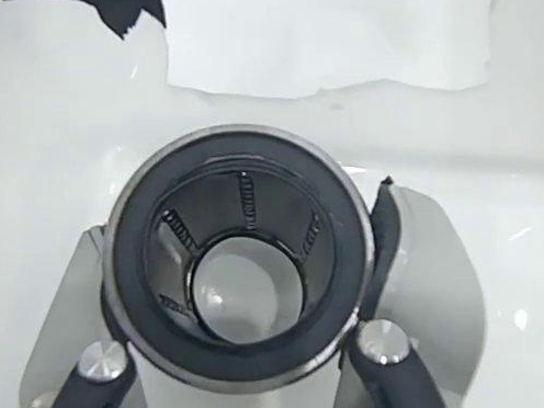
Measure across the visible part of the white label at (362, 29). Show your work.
Real span ≈ 7.1 cm
Endpoints: (166, 18), (490, 37)
Apparent span = √((490 − 166)² + (37 − 18)²) = 325 px
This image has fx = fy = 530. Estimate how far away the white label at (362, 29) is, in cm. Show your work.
Depth = focal length × real span / apparent span = 530 × 7.1 / 325 = 11.6 cm
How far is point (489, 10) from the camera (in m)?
0.103
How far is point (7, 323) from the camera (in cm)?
17.1
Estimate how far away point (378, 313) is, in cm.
10.0
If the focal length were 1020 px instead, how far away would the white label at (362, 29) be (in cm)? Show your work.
Depth = focal length × real span / apparent span = 1020 × 7.1 / 325 = 22.3 cm
